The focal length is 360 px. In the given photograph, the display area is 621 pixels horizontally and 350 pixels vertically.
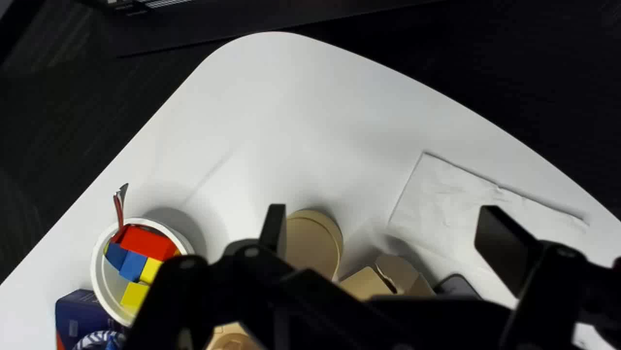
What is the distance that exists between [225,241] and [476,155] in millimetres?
350

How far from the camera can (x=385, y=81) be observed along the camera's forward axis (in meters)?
0.437

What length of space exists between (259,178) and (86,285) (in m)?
0.338

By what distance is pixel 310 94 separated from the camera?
45.8 centimetres

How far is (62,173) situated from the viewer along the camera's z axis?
1461mm

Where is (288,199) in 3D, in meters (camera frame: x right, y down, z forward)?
(-0.033, 0.031, 0.481)

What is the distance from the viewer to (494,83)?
3.143ft

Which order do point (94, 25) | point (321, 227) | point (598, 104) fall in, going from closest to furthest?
point (321, 227) → point (598, 104) → point (94, 25)

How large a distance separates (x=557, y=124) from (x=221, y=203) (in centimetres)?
89.2

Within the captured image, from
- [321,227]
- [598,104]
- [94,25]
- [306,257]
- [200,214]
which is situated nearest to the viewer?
[306,257]

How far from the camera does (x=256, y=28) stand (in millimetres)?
462

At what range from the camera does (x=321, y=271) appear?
370 millimetres

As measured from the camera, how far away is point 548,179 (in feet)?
1.350

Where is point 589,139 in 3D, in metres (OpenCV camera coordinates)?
(0.711, -0.094, 0.916)

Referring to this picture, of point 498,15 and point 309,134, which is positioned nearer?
point 309,134

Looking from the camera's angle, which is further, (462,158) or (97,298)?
(97,298)

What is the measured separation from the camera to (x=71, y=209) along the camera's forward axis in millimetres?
551

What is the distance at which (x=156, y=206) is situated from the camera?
1.708 ft

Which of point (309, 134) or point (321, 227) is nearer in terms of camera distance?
point (321, 227)

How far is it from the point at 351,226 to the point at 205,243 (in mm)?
213

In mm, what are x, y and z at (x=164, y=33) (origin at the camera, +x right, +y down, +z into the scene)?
(-204, -196, 488)

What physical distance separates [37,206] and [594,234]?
1852 millimetres

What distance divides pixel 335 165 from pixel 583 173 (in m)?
0.814
